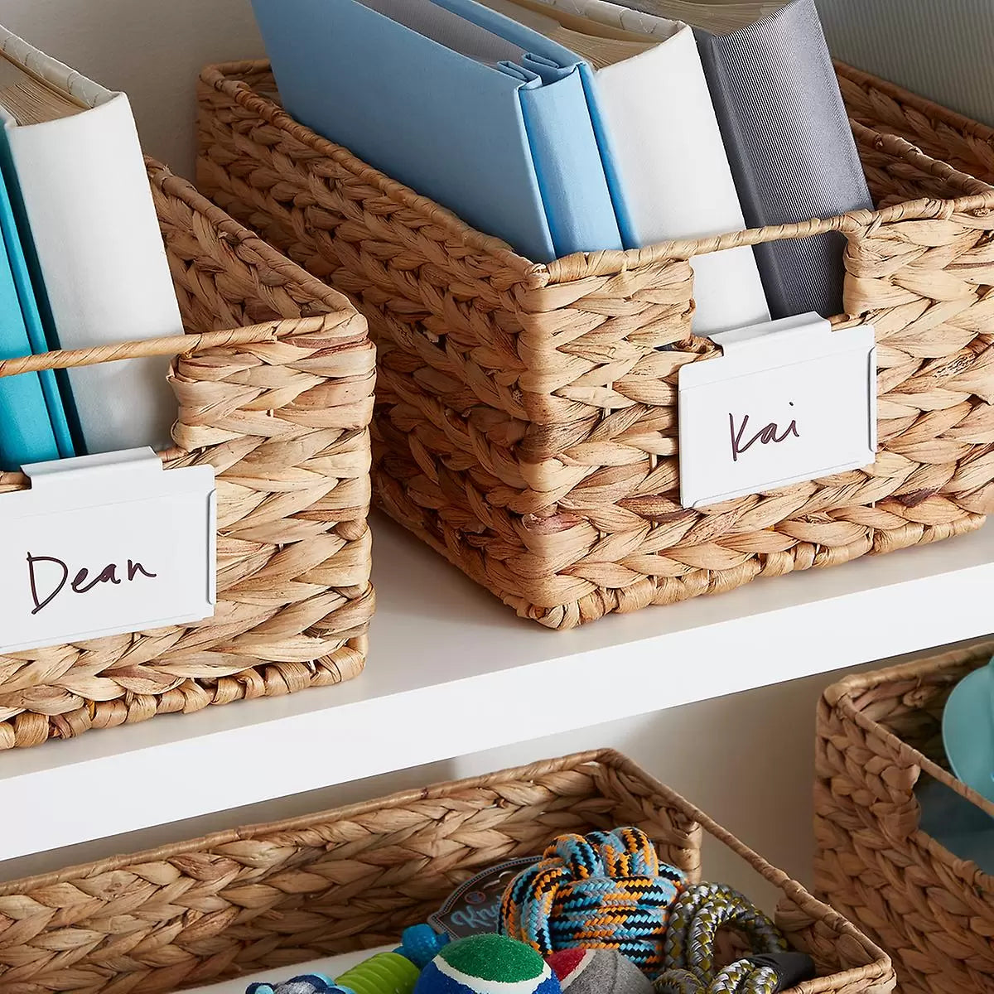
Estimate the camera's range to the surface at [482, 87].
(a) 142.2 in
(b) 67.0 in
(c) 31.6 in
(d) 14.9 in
c
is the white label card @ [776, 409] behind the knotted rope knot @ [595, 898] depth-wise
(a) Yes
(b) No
b
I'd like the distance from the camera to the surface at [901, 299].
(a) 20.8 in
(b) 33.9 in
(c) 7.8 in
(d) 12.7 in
b
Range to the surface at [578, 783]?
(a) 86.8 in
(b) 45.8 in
b
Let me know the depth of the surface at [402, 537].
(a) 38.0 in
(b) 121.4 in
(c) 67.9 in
a
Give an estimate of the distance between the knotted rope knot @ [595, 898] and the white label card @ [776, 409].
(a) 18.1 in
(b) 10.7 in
b
